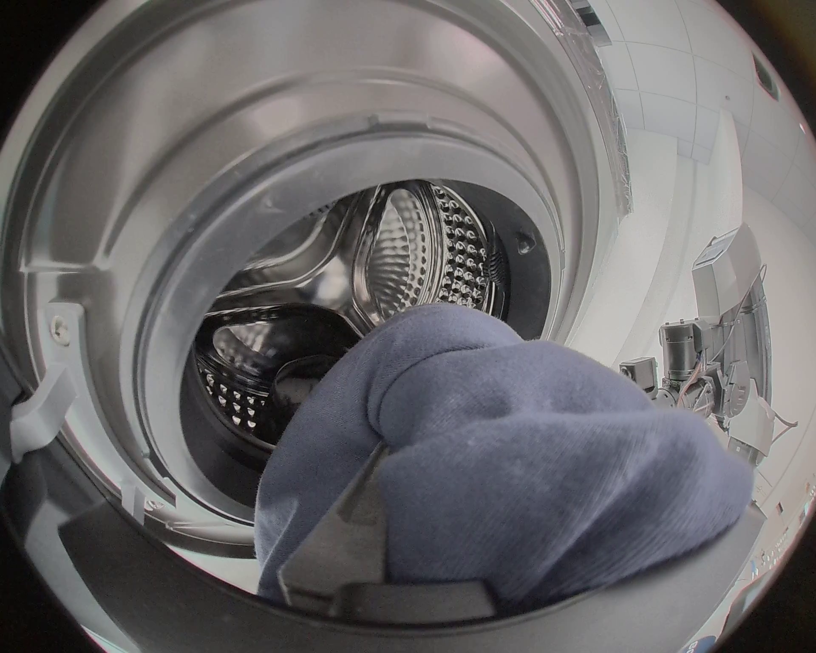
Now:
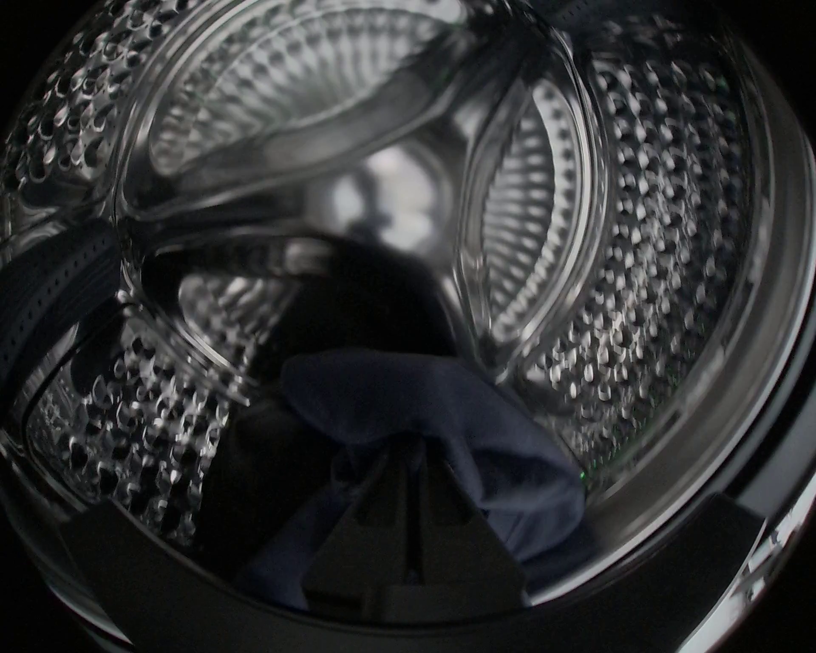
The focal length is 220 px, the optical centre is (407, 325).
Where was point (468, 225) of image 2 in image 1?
[359, 285]
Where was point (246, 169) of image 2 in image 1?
[258, 280]
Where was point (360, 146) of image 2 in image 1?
[308, 267]
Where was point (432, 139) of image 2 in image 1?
[336, 257]
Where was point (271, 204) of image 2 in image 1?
[273, 294]
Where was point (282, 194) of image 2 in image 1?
[278, 289]
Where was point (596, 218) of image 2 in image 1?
[438, 253]
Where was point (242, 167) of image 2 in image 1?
[256, 279]
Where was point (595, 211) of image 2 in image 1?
[436, 250]
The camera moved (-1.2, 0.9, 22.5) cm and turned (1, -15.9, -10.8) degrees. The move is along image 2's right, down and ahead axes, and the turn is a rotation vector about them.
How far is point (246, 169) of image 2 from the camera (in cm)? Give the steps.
In image 1: (258, 280)
Lens distortion: too large to triangulate
Estimated depth ≈ 10.4 cm
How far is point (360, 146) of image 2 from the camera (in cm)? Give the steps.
In image 1: (308, 267)
Lens distortion: too large to triangulate
Estimated depth ≈ 10.9 cm
